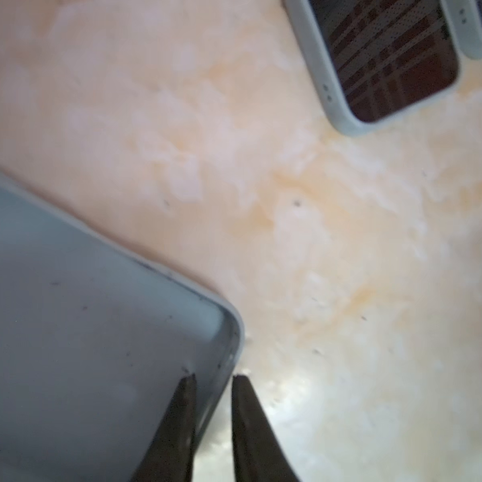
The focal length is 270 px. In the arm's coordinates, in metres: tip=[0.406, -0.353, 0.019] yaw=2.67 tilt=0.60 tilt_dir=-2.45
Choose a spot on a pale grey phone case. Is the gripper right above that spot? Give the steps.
Pale grey phone case: pixel (14, 342)
Where the gripper would land: (207, 386)
Gap right in the image ≈ -0.062 m
Gap up in the image ≈ 0.020 m
Image right, in the arm's axes = (cos(yaw), sin(yaw)) = (cos(2.67), sin(2.67)) = (-0.891, 0.454)
Image up, in the arm's axes = (-sin(yaw), cos(yaw)) = (-0.454, -0.891)
Move = gap right · image right + gap up · image up = -0.062 · (-0.891, 0.454) + 0.020 · (-0.454, -0.891) = (0.046, -0.046) m
Goal = tip + move = (0.406, -0.353) + (0.046, -0.046) = (0.452, -0.399) m
Length of the move = √(0.046² + (-0.046)²) = 0.065 m
Lined up (within 0.02 m)? 0.065 ≥ 0.02, so no
